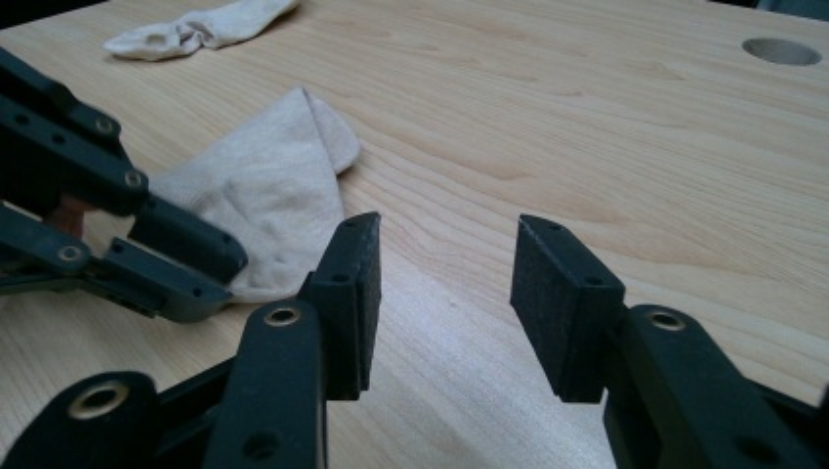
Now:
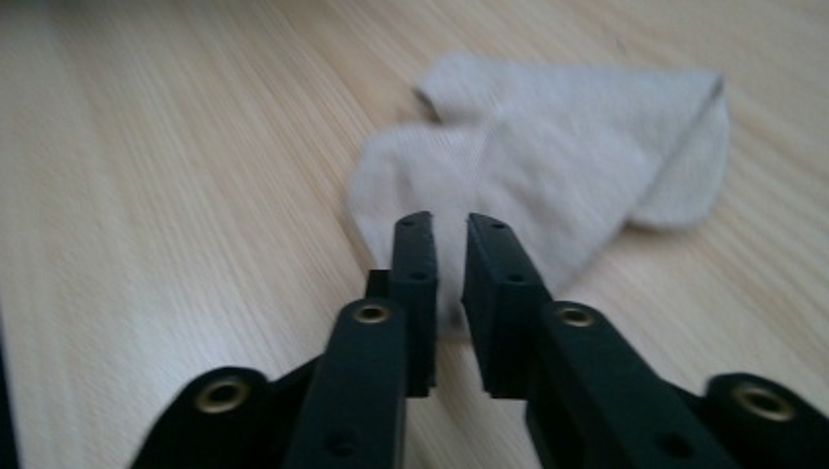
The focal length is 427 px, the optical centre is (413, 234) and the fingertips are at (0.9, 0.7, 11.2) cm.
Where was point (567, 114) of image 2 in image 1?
[255, 154]
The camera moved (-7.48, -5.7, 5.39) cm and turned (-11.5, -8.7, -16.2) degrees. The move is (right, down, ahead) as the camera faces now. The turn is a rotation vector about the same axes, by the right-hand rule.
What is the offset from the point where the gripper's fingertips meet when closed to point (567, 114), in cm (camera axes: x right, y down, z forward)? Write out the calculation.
Match in image 1: (255, 154)
Lens distortion: small
Without the rotation = (255, 154) rotated by (11.5, 8.7, 16.2) degrees = (358, 33)
Parallax in x = 358 − 567 = -209 px
Pixels from centre = 358 − 413 = -55 px
Depth = (focal length × move right − pixels from centre × move ahead) ÷ parallax = (427 × (-7.48) − (-55) × 5.39) ÷ (-209) = (-3193.96 − (-296.45)) ÷ (-209) = -2897.51 ÷ (-209) = 13.9 cm
Right of the camera = (x − centre x) × depth ÷ focal length = (567 − 413) × 13.9 ÷ 427 = 5.0 cm
Down from the camera = (y − centre y) × depth ÷ focal length = (114 − 234) × 13.9 ÷ 427 = -3.9 cm
From the fingertips = (right, down, depth) − fingertips = (5.0, -3.9, 13.9) − (0.9, 0.7, 11.2) = (4.1, -4.6, 2.7) cm
Between the fingers? no
